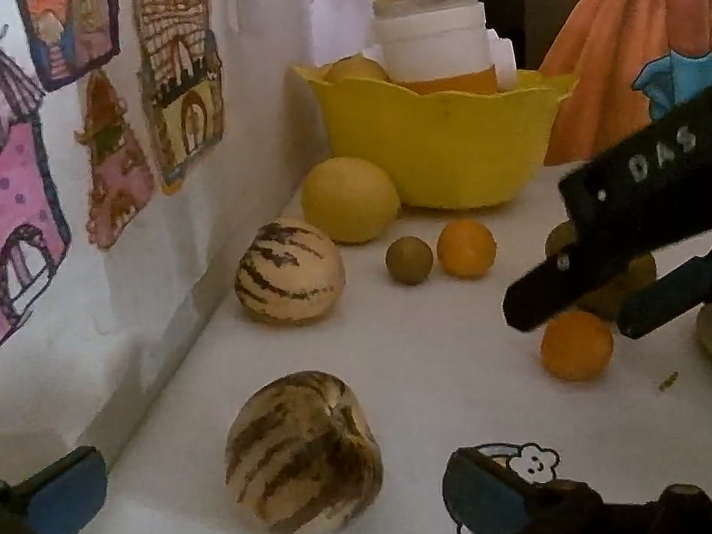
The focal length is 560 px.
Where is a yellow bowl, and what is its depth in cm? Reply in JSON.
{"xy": [451, 151], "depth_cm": 33.4}
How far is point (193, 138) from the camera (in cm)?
23.5
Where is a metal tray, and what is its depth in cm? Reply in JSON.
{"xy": [710, 324], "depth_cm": 22.9}
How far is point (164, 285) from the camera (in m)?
0.217
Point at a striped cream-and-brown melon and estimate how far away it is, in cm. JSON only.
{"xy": [301, 453], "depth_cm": 14.6}
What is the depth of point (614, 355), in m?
0.234
